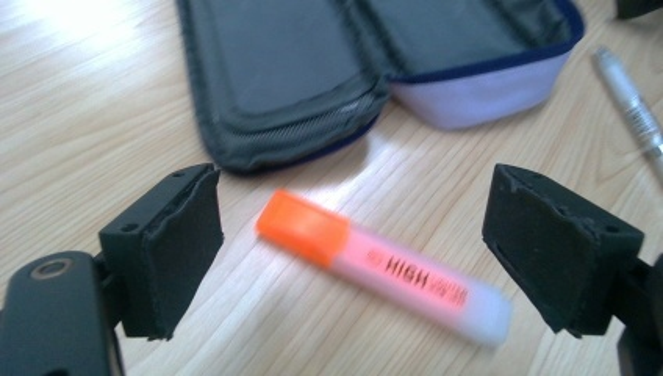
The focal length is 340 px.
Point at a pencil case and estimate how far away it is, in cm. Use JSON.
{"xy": [301, 65], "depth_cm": 18.8}
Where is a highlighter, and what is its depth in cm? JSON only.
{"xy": [458, 301], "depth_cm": 14.6}
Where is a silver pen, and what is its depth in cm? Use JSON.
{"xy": [638, 116], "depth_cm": 22.0}
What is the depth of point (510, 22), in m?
0.243
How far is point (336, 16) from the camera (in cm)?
19.6
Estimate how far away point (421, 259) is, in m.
0.154
